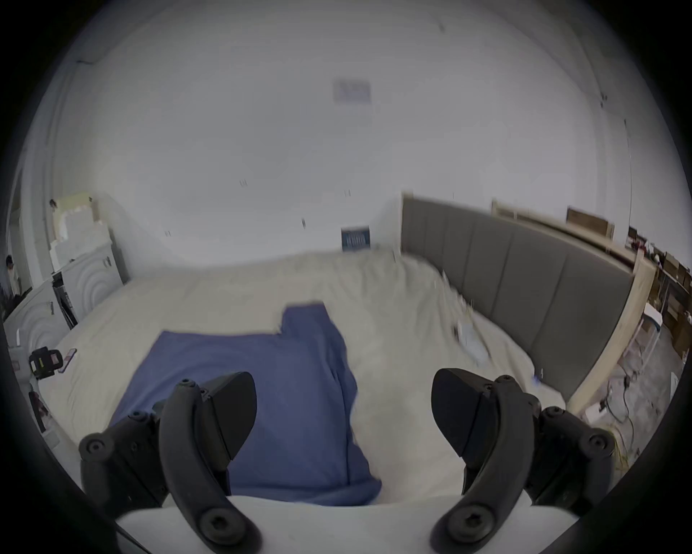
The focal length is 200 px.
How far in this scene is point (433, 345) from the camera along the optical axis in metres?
0.471

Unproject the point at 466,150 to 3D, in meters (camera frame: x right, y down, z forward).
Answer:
(0.828, -0.878, 1.077)

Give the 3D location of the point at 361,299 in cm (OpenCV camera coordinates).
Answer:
(5.0, 7.4, 68.1)

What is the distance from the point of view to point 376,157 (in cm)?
106.2

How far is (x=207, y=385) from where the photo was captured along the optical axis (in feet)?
0.217

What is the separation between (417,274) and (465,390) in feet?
2.511

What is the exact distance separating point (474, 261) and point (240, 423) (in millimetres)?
661

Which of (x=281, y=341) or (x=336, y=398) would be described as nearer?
(x=336, y=398)

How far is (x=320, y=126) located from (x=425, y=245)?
863 millimetres

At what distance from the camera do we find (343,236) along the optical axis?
123.5 cm

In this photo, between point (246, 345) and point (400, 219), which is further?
point (400, 219)

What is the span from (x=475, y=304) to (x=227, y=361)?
0.720 meters

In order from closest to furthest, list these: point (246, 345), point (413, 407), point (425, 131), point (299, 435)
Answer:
point (299, 435) → point (413, 407) → point (246, 345) → point (425, 131)

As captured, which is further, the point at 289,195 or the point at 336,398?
the point at 289,195

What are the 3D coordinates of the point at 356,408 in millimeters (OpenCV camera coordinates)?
(20, 255, 349)

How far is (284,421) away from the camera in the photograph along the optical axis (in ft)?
1.044

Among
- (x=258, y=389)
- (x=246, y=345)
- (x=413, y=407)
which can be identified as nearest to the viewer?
(x=413, y=407)

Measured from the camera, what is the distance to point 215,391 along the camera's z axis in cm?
6.2

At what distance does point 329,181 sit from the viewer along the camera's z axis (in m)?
1.089

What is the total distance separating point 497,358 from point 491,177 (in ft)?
4.704

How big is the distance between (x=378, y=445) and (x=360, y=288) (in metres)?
0.537

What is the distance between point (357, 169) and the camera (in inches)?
42.54

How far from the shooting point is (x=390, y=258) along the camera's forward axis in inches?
39.13
